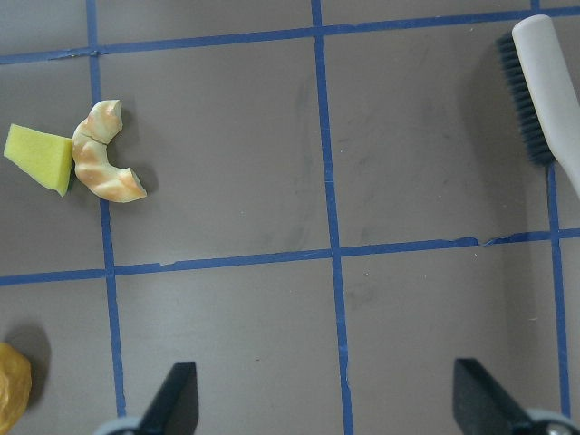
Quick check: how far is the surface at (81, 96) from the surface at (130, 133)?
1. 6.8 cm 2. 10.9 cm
1
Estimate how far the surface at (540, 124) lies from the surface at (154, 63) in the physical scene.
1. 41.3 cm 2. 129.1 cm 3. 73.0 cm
1
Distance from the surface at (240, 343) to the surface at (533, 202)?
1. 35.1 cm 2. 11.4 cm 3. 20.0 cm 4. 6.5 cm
1
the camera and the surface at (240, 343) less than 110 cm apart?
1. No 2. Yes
2
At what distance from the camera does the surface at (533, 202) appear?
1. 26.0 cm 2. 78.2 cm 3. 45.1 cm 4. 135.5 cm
3
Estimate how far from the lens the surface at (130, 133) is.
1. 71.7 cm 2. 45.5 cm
2
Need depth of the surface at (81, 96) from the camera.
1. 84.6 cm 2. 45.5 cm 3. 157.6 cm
2
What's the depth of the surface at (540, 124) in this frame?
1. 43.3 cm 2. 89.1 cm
1
